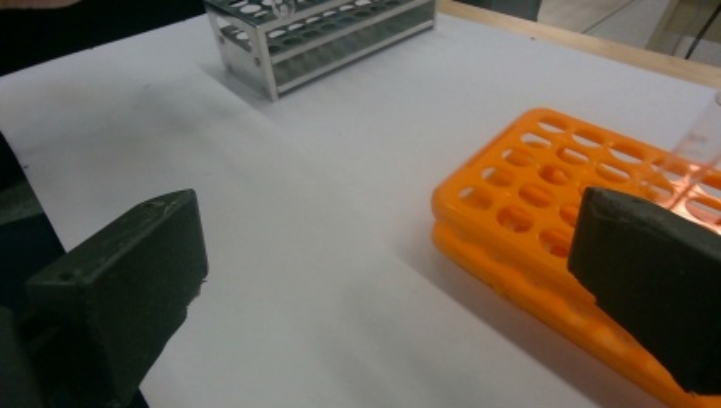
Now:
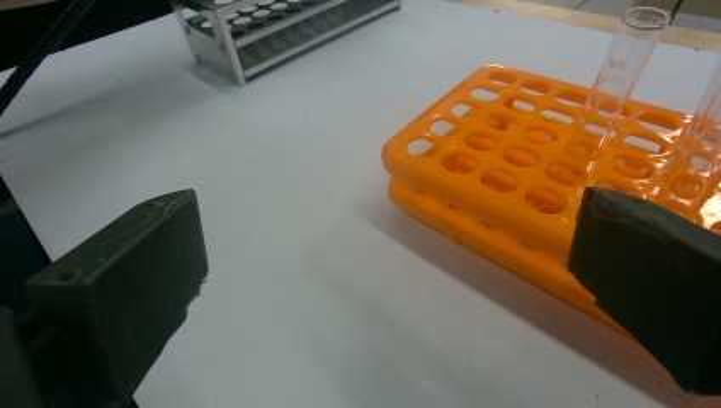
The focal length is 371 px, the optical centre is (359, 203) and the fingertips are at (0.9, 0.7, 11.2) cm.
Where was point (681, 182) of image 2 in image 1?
out of view
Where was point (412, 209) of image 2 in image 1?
[458, 258]
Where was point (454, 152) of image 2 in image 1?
[509, 206]
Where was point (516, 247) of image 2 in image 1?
[566, 311]
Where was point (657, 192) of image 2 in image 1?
out of view
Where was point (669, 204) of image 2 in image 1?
out of view
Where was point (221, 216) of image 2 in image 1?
[254, 245]
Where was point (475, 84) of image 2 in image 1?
[525, 128]
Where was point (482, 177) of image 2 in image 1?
[539, 239]
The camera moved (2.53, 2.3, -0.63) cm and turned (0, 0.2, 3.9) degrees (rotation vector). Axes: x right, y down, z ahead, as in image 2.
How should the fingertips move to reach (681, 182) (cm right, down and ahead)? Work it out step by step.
Match in image 1: out of view, so can't triangulate
Depth ≈ 16.7 cm
Right of the camera = (x − centre x) × depth / focal length = (681 − 359) × 16.7 / 371 = 14.5 cm
Down from the camera = (y − centre y) × depth / focal length = (182 − 203) × 16.7 / 371 = -0.9 cm
Offset = (right, down, depth) − fingertips = (14.5, -0.9, 16.7) − (0.9, 0.7, 11.2) = (13.6, -1.6, 5.5) cm
Between the fingers? no
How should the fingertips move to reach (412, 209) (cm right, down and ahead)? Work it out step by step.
Match in image 1: (458, 258)
Lens distortion: small
With the camera's turn undone = (458, 258) rotated by (0, -0.2, -3.9) degrees = (460, 251)
Disparity in x = 460 − 412 = 48 px
Pixels from centre = 460 − 359 = 101 px
Depth = (focal length × move right − pixels from centre × move ahead) / disparity = (371 × 2.53 − 101 × (-0.63)) / 48 = (938.63 − (-63.63)) / 48 = 1002.26 / 48 = 20.9 cm
Right of the camera = (x − centre x) × depth / focal length = (412 − 359) × 20.9 / 371 = 3.0 cm
Down from the camera = (y − centre y) × depth / focal length = (209 − 203) × 20.9 / 371 = 0.3 cm
Offset = (right, down, depth) − fingertips = (3.0, 0.3, 20.9) − (0.9, 0.7, 11.2) = (2.1, -0.4, 9.7) cm
Between the fingers? no
